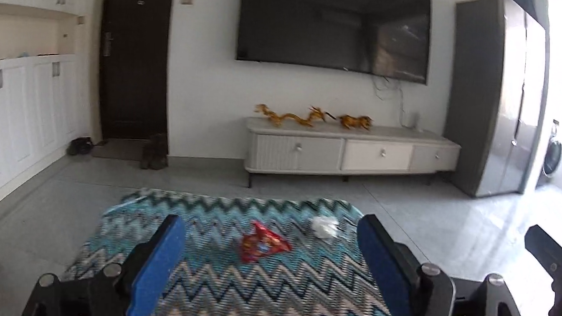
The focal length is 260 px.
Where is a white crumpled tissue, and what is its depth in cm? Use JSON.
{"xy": [325, 226], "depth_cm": 50.3}
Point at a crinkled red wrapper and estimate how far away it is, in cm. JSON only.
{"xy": [260, 241], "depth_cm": 42.8}
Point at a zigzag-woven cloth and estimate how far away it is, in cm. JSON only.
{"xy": [233, 304], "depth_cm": 33.3}
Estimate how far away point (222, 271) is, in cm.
39.7
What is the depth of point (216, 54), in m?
1.659
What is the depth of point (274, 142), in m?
1.603
